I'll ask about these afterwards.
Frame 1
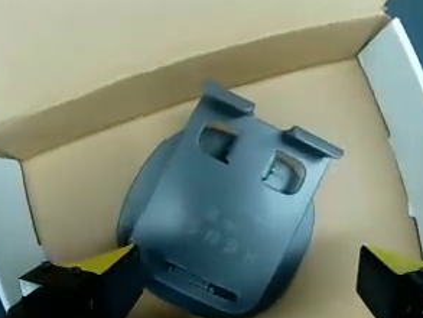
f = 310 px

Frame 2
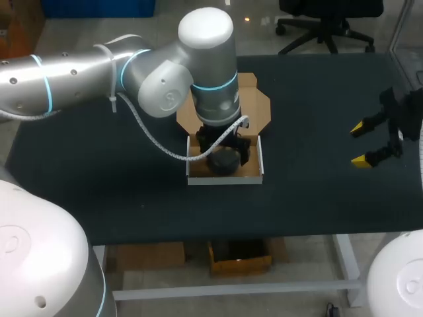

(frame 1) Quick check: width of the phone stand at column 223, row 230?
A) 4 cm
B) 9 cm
B
